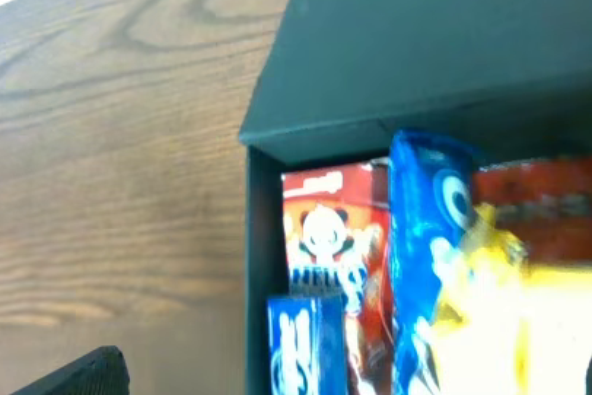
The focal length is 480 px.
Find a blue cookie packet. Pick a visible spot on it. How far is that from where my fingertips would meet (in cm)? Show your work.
Where the fingertips would meet: pixel (350, 382), depth: about 9.5 cm
Blue cookie packet: pixel (305, 319), depth: about 23.0 cm
Forward = object depth - fingertip depth = 23.0 - 9.5 = 13.5 cm
Right of the fingertips: about -2.2 cm
Down from the fingertips: about 1.9 cm
Straight-line distance = sqrt(forward^2 + right^2 + down^2) = sqrt(13.5^2 + (-2.2)^2 + 1.9^2) = 13.8 cm
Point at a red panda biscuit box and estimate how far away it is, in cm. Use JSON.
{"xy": [334, 196], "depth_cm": 25.6}
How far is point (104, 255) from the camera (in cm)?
39.3
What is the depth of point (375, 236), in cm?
25.7
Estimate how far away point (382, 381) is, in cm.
24.5
